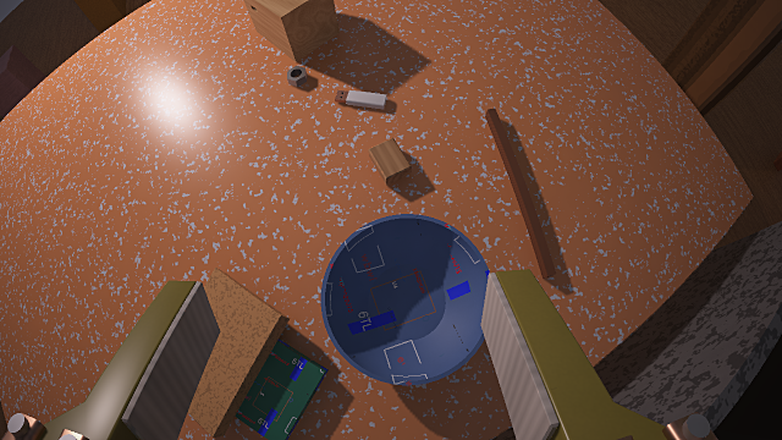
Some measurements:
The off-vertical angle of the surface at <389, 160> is 90 degrees.
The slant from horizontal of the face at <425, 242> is 46 degrees.
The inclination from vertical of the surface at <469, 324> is 40 degrees.
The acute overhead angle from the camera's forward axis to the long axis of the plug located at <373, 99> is 75 degrees.
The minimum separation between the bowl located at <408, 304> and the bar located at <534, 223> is 6 cm.
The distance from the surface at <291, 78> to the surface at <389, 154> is 14 cm.
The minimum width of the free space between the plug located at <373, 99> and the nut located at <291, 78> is 4 cm.
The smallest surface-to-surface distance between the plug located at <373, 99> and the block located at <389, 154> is 4 cm.
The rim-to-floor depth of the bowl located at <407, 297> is 3 cm.
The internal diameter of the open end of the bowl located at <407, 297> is 12 cm.
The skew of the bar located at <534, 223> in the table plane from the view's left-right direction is 77 degrees.
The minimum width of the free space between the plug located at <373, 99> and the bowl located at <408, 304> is 12 cm.
